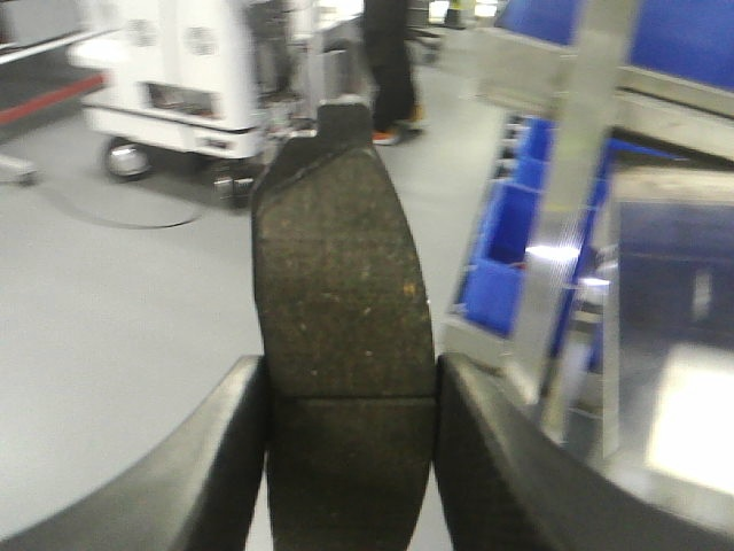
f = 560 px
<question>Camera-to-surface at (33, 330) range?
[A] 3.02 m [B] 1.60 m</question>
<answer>[B] 1.60 m</answer>
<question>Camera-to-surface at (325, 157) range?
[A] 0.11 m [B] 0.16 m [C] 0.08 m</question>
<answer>[A] 0.11 m</answer>
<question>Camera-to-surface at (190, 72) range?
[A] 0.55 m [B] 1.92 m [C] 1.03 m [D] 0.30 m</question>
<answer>[B] 1.92 m</answer>
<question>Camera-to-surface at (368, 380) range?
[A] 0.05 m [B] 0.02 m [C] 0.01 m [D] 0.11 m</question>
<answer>[D] 0.11 m</answer>
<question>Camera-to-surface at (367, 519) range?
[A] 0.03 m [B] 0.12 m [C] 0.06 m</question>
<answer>[B] 0.12 m</answer>
